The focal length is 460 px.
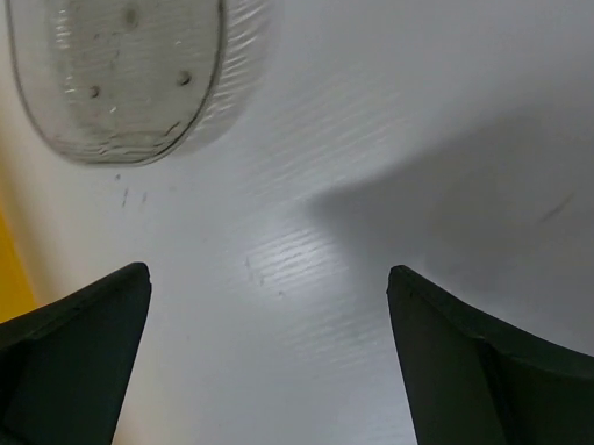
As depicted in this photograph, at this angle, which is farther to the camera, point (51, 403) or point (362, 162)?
point (362, 162)

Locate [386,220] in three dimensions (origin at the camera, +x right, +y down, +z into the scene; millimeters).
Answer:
(33, -1, 171)

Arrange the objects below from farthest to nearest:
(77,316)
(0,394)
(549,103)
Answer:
1. (549,103)
2. (77,316)
3. (0,394)

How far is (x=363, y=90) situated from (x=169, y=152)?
100 millimetres

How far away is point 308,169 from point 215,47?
0.223 feet

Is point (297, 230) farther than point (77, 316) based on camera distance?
Yes

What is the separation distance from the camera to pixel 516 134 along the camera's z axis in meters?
0.145

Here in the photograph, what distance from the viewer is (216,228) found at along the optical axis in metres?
0.211

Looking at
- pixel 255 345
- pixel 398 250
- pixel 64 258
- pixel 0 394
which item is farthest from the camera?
pixel 64 258

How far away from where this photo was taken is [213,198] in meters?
0.209

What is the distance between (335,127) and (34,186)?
0.672 ft

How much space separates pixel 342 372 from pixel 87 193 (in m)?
0.169

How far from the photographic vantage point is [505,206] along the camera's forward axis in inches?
5.92

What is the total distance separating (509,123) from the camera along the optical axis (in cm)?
14.6

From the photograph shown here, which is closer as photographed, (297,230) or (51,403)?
(51,403)

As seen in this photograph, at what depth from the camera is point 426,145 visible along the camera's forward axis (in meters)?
0.160

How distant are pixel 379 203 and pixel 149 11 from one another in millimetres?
140

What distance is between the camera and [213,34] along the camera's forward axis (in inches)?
7.61

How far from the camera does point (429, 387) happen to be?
4.21 inches

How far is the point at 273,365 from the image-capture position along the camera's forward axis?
0.678 ft

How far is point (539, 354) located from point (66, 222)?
0.852 feet

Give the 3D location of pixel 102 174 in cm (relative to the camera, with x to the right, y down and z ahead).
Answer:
(-10.5, -2.6, 24.4)

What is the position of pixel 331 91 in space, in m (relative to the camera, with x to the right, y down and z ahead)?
(0.013, -0.050, 0.173)
